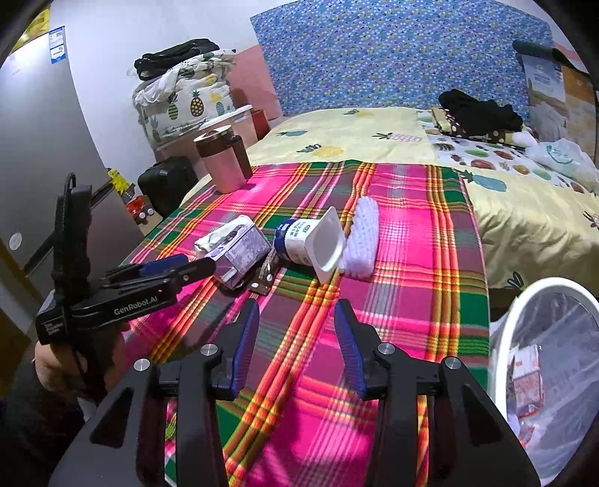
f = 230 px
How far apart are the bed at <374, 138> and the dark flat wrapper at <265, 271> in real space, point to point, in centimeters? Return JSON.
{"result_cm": 76.4}
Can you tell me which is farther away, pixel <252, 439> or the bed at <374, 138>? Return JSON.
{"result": "bed at <374, 138>"}
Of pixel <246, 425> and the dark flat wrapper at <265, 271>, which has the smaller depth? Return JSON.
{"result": "pixel <246, 425>"}
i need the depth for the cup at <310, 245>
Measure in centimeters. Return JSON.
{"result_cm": 21.4}
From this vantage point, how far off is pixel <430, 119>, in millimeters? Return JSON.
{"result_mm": 869}
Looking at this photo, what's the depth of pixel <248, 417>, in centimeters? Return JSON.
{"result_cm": 14.9}
